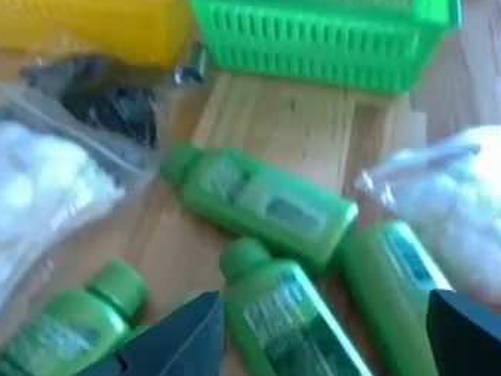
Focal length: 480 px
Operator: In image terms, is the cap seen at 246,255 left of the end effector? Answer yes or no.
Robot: Yes
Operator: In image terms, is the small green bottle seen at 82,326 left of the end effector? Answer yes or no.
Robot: Yes
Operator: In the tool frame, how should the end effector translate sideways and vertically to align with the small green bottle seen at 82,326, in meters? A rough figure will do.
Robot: It's 0.09 meters left and 0.04 meters down.
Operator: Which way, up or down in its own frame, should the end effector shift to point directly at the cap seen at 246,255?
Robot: It's down.
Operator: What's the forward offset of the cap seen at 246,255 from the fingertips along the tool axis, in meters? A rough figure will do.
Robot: That'd be 0.09 meters.
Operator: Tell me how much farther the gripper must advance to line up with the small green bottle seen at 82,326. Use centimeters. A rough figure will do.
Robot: Around 6 centimeters to go.
